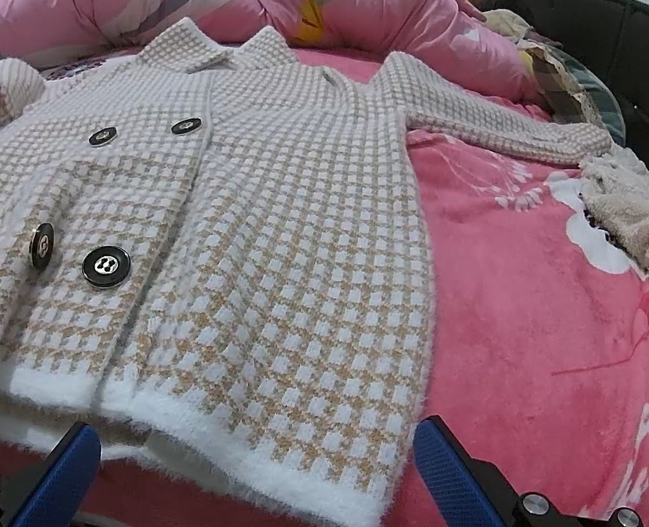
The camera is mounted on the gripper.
Looking at this photo, is the beige-and-white checked knit coat located at column 246, row 254 farther from the camera than the point at column 380, row 128? Yes or no? No
Looking at this photo, is the point at column 199, row 409 farther from the camera than the point at column 246, row 149? Yes or no? No
Looking at this photo, is the point at column 545, row 167 farther from the camera than the point at column 217, row 280? Yes or no? Yes
